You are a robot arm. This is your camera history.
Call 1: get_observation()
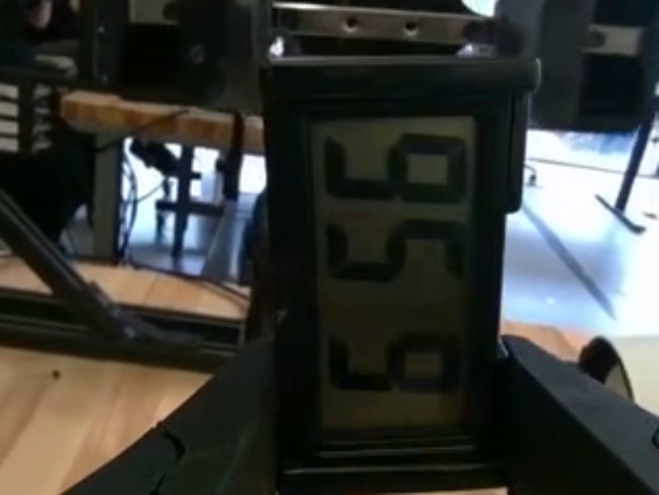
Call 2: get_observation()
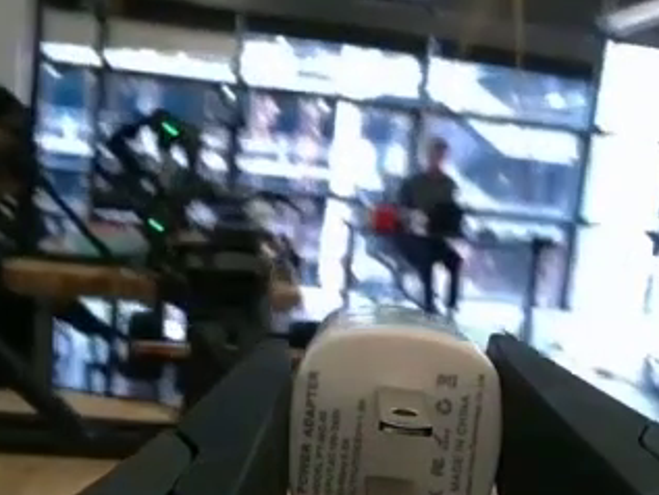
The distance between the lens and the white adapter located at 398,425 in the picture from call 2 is 0.096 metres.
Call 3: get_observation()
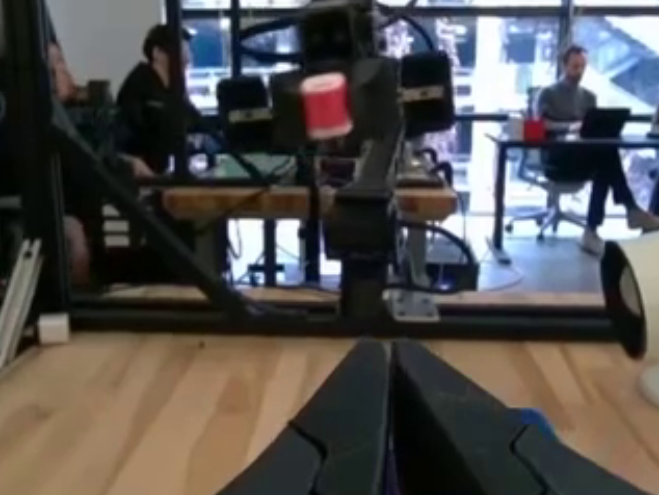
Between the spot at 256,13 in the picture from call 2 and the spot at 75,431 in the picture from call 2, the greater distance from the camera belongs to the spot at 256,13 in the picture from call 2.
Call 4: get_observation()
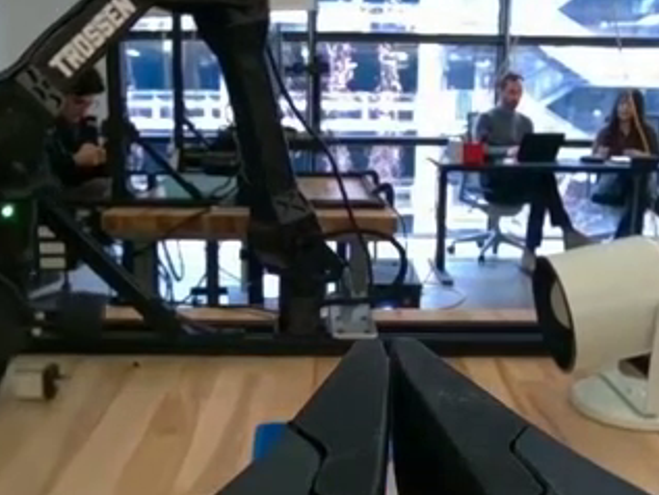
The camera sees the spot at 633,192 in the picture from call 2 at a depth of 4.635 metres.
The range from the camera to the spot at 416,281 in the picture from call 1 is 0.091 metres.
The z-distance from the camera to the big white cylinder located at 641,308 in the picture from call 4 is 0.562 metres.
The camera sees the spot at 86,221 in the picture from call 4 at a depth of 1.831 metres.
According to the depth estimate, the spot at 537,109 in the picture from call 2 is 4.532 metres from the camera.
